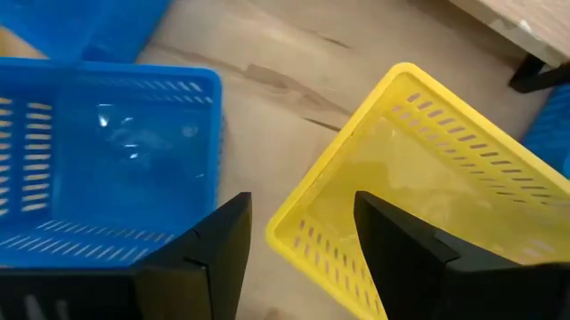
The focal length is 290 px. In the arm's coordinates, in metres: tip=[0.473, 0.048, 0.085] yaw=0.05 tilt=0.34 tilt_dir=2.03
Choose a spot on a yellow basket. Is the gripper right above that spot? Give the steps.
Yellow basket: at (419, 151)
Going straight down, the gripper lands at: (314, 191)
Gap right in the image ~ 0.067 m
Gap up in the image ~ 0.019 m
Image right, in the arm's axes = (cos(yaw), sin(yaw)) = (cos(0.05), sin(0.05)) = (0.999, 0.050)
Image up, in the arm's axes = (-sin(yaw), cos(yaw)) = (-0.050, 0.999)
Move = gap right * image right + gap up * image up = 0.067 * (0.999, 0.050) + 0.019 * (-0.050, 0.999) = (0.066, 0.022) m
Target = tip + move = (0.473, 0.048) + (0.066, 0.022) = (0.539, 0.070) m
Distance to move = sqrt(0.066**2 + 0.022**2) = 0.070 m
Lined up (within 0.02 m)? 0.070 >= 0.02, so no
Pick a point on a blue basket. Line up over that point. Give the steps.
Blue basket: at (109, 124)
Going straight down, the gripper lands at: (314, 191)
Gap right in the image ~ -0.151 m
Gap up in the image ~ 0.038 m
Image right, in the arm's axes = (cos(yaw), sin(yaw)) = (cos(0.05), sin(0.05)) = (0.999, 0.050)
Image up, in the arm's axes = (-sin(yaw), cos(yaw)) = (-0.050, 0.999)
Move = gap right * image right + gap up * image up = -0.151 * (0.999, 0.050) + 0.038 * (-0.050, 0.999) = (-0.153, 0.030) m
Target = tip + move = (0.473, 0.048) + (-0.153, 0.030) = (0.320, 0.078) m
Distance to move = sqrt((-0.153)**2 + 0.030**2) = 0.156 m
Lined up to begin with (within 0.02 m)? 0.156 >= 0.02, so no
